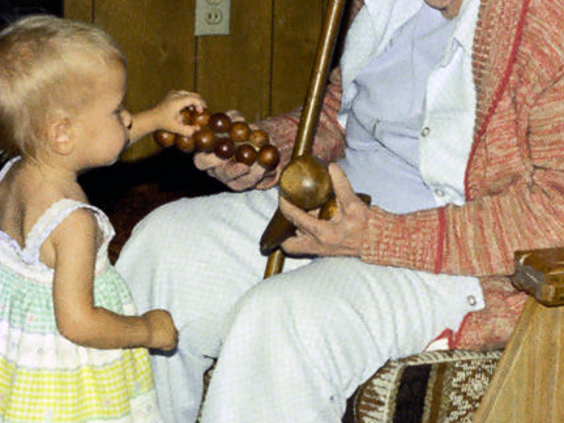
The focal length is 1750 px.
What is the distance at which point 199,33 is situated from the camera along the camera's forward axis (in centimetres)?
372

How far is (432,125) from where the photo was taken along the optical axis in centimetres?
207

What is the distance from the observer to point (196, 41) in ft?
12.2

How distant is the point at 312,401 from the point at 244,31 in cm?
188

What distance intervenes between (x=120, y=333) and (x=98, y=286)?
108 mm

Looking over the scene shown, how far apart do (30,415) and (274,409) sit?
0.27 meters

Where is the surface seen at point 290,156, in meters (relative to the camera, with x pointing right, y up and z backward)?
(0.01, 0.07, -2.24)

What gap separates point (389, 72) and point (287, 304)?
365 millimetres

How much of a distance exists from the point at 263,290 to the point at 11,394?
1.02 ft

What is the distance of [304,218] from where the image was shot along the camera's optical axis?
2.01 meters

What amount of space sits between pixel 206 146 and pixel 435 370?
38 cm

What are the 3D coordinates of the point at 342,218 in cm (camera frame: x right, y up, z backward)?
(7, -1, -201)

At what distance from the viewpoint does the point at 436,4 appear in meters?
2.09

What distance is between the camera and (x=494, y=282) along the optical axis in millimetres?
2073

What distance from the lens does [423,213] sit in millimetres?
2030

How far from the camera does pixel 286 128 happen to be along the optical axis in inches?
90.1

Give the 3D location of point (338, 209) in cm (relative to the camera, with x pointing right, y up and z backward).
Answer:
(7, 0, -202)

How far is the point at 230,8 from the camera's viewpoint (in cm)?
373
